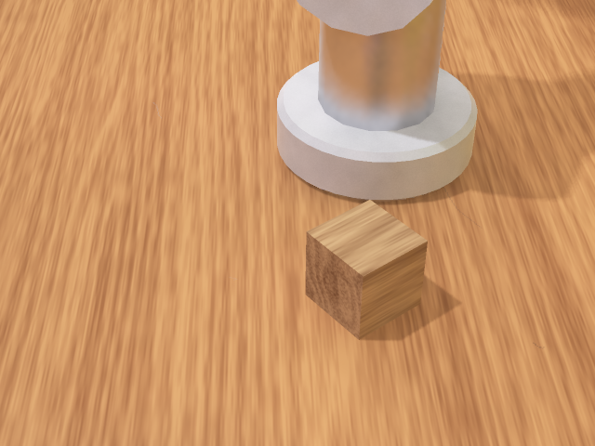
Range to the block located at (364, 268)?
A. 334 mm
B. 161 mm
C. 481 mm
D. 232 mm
C
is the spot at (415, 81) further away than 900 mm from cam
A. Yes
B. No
B
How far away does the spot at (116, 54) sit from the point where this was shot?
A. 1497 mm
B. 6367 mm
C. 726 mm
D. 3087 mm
C
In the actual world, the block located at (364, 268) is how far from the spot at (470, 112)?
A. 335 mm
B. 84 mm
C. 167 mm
C
